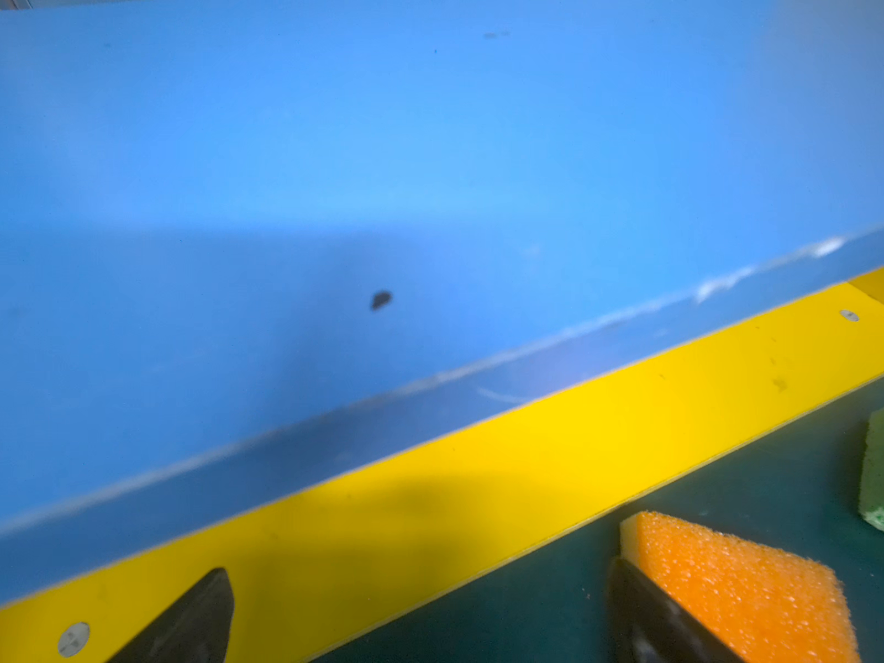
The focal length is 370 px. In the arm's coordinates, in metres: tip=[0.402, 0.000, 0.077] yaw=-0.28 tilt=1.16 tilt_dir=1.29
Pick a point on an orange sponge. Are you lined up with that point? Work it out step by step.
Orange sponge: at (764, 597)
Spot straight below the gripper: (410, 624)
Error right in the picture ≈ 0.131 m
Error up in the picture ≈ 0.005 m
Picture right, in the arm's axes = (cos(yaw), sin(yaw)) = (cos(-0.28), sin(-0.28)) = (0.961, -0.276)
Picture up, in the arm's axes = (-sin(yaw), cos(yaw)) = (0.276, 0.961)
Move = error right × picture right + error up × picture up = 0.131 × (0.961, -0.276) + 0.005 × (0.276, 0.961) = (0.127, -0.031) m
Target = tip + move = (0.402, 0.000) + (0.127, -0.031) = (0.529, -0.031) m
Distance to move = √(0.127² + (-0.031)²) = 0.131 m
Lined up (within 0.02 m)? 0.131 ≥ 0.02, so no
